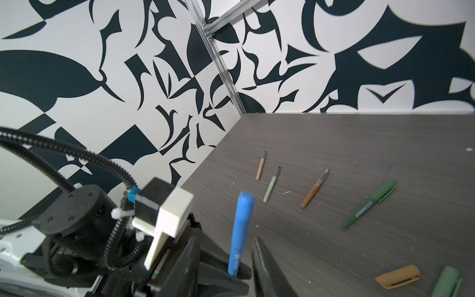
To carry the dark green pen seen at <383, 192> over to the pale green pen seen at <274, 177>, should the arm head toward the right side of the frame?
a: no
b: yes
a
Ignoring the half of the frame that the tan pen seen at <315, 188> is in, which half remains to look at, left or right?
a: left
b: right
a
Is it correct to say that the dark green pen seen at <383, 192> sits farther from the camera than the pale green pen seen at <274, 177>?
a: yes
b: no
b
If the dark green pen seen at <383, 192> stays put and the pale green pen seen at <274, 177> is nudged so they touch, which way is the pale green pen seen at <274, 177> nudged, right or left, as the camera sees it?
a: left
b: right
b
